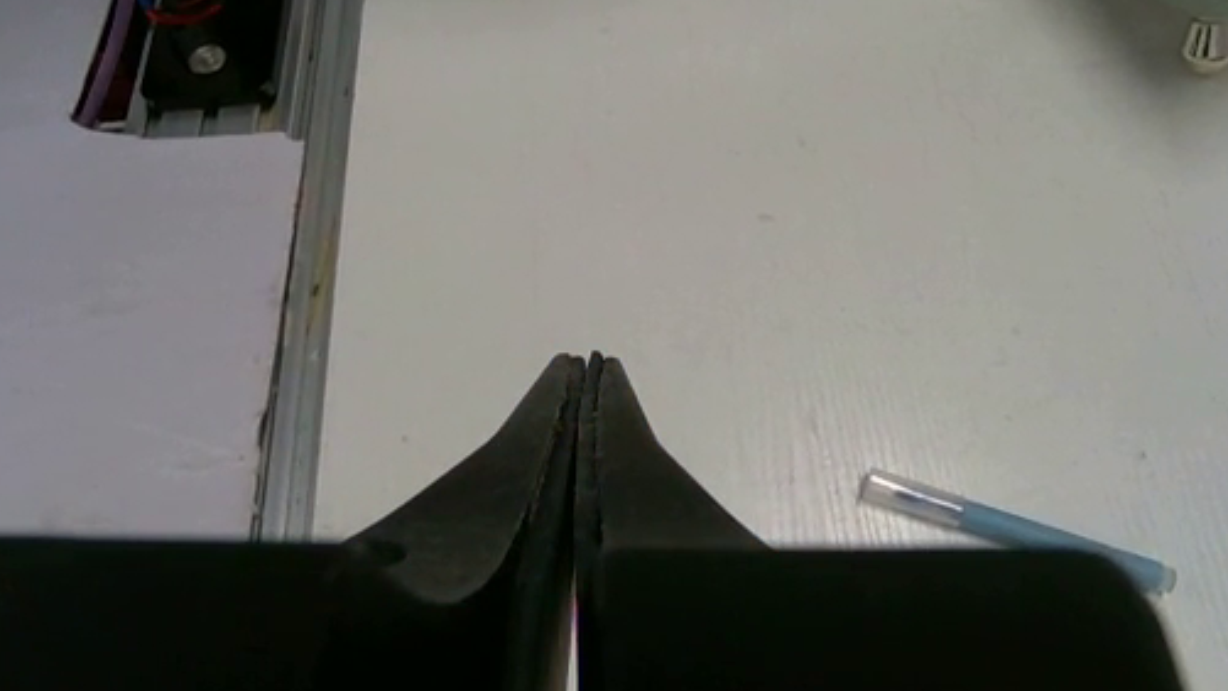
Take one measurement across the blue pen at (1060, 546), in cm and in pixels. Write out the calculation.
True span ≈ 12.2 cm
Edges: (861, 483), (1174, 582)
Span in the image = sqrt((1174 - 861)^2 + (582 - 483)^2) = 328 px
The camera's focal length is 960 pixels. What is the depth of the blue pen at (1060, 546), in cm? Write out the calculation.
Depth = focal length * true span / span in the image = 960 * 12.2 / 328 = 35.7 cm
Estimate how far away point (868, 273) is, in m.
0.437
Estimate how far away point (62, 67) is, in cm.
51.8
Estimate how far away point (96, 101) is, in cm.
50.4
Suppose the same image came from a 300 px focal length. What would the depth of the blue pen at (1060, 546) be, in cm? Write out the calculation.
Depth = focal length * true span / span in the image = 300 * 12.2 / 328 = 11.2 cm
